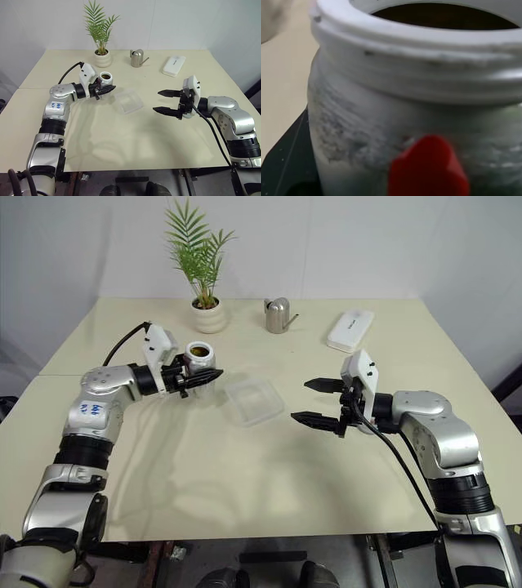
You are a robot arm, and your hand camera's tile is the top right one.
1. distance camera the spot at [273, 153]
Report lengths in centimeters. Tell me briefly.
The spot at [273, 153] has a depth from the camera of 6.7 centimetres.
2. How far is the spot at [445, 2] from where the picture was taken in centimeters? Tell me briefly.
Along the camera's viewing axis, the spot at [445, 2] is 6.8 centimetres out.
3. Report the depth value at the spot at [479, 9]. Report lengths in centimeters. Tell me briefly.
From the lens, the spot at [479, 9] is about 6.7 centimetres away.
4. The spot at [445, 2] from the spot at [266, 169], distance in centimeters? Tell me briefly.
The spot at [266, 169] lies at a distance from the spot at [445, 2] of about 5.2 centimetres.
